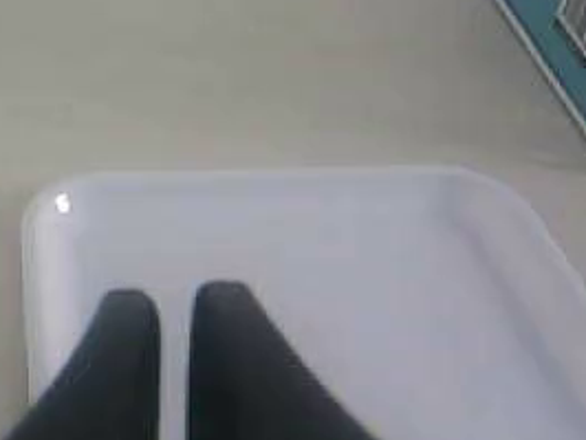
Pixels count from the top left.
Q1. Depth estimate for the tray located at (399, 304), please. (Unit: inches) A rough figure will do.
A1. Maybe 15 inches.

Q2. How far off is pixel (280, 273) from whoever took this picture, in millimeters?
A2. Maybe 392 millimeters.

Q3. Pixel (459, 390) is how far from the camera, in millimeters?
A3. 364 millimeters.

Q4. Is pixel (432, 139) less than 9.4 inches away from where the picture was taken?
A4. No.

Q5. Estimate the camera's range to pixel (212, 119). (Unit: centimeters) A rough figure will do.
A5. Maybe 46 centimeters.

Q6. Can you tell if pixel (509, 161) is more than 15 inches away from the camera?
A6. Yes.

